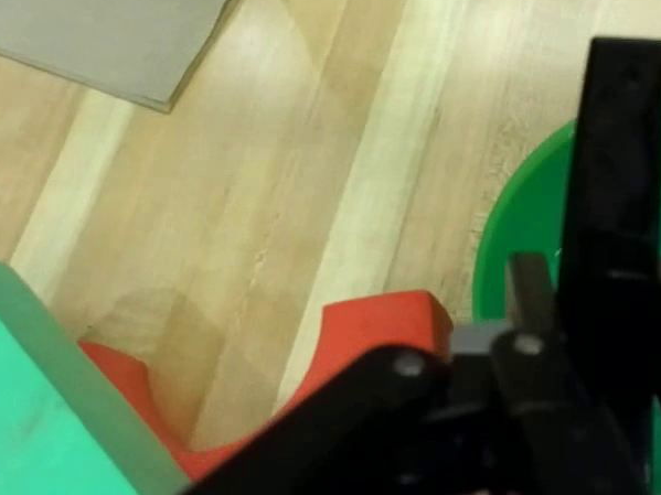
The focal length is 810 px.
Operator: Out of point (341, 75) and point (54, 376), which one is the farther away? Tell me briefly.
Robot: Point (341, 75) is the more distant one.
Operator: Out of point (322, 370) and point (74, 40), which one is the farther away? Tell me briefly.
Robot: Point (74, 40) is the more distant one.
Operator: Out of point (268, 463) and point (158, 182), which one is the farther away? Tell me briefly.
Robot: Point (158, 182) is the more distant one.
